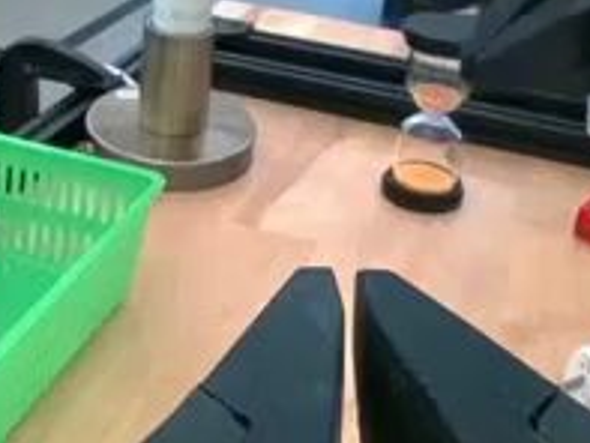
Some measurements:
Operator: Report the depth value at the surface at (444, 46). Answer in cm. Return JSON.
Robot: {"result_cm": 48.0}
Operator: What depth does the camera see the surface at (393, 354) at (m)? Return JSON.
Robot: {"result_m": 0.088}
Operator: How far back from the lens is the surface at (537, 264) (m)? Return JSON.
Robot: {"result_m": 0.492}
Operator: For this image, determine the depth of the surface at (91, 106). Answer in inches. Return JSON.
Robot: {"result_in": 22.0}
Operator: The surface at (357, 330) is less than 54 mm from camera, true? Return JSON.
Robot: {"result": false}
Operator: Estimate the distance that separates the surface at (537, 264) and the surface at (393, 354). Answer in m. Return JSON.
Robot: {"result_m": 0.420}
